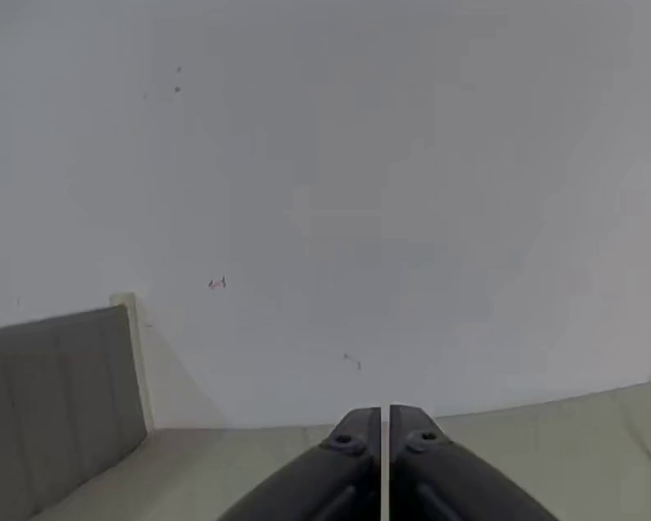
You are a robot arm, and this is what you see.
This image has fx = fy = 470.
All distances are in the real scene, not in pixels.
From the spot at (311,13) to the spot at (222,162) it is 47 cm.
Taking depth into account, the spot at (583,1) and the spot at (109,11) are 144 cm apart.
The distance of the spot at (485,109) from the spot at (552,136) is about 19 cm.
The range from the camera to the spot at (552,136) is 108 cm.
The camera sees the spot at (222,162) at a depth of 121 cm.
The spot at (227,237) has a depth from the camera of 121 cm.
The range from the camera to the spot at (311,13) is 116 cm.
